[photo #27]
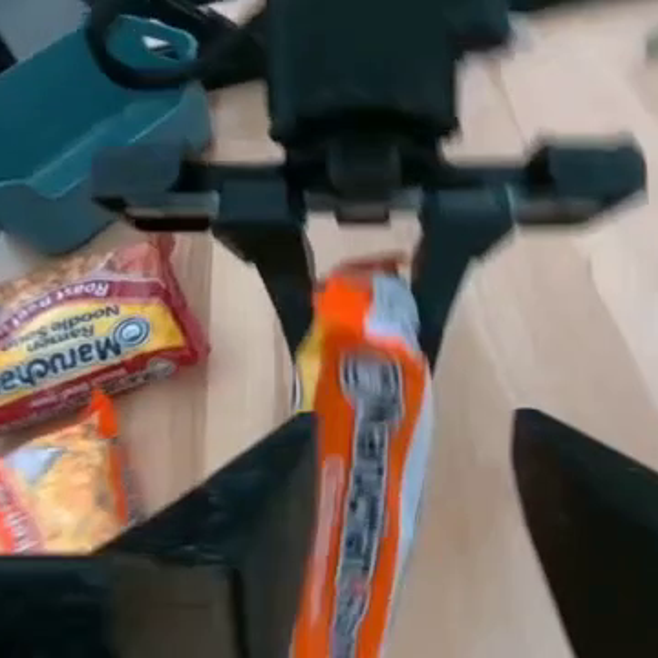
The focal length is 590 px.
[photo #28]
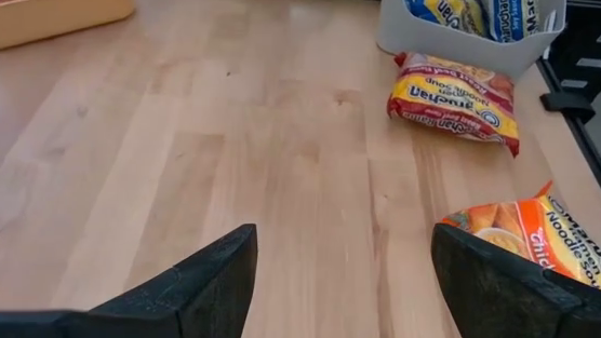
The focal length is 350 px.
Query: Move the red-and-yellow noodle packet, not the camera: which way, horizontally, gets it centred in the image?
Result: left
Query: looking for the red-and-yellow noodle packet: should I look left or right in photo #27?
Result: left
